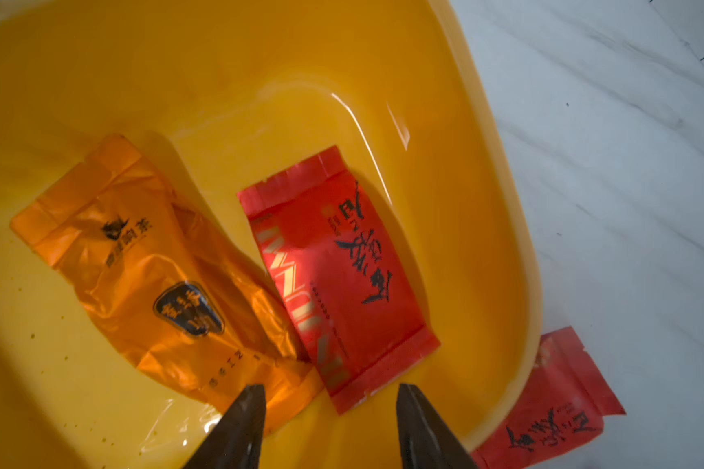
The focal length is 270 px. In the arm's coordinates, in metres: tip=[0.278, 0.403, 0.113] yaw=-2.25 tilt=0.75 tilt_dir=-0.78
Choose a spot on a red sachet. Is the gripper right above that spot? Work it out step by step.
Red sachet: at (334, 267)
Going straight down, the gripper lands at: (330, 386)
Error right in the image ≈ 0.000 m
Error up in the image ≈ 0.046 m
Image right, in the arm's axes = (cos(yaw), sin(yaw)) = (cos(-2.25), sin(-2.25)) = (-0.628, -0.778)
Image up, in the arm's axes = (-sin(yaw), cos(yaw)) = (0.778, -0.628)
Move = error right × image right + error up × image up = 0.000 × (-0.628, -0.778) + 0.046 × (0.778, -0.628) = (0.036, -0.029) m
Target = tip + move = (0.278, 0.403) + (0.036, -0.029) = (0.314, 0.374) m
Distance to move = √(0.036² + (-0.029)²) = 0.046 m
Lined up (within 0.02 m)? 0.046 ≥ 0.02, so no
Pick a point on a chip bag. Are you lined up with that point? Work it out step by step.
Chip bag: at (179, 302)
Going straight down, the gripper lands at: (330, 386)
Error right in the image ≈ -0.064 m
Error up in the image ≈ 0.031 m
Image right, in the arm's axes = (cos(yaw), sin(yaw)) = (cos(-2.25), sin(-2.25)) = (-0.628, -0.778)
Image up, in the arm's axes = (-sin(yaw), cos(yaw)) = (0.778, -0.628)
Move = error right × image right + error up × image up = -0.064 × (-0.628, -0.778) + 0.031 × (0.778, -0.628) = (0.064, 0.030) m
Target = tip + move = (0.278, 0.403) + (0.064, 0.030) = (0.342, 0.433) m
Distance to move = √(0.064² + 0.030²) = 0.071 m
Lined up (within 0.02 m)? 0.071 ≥ 0.02, so no
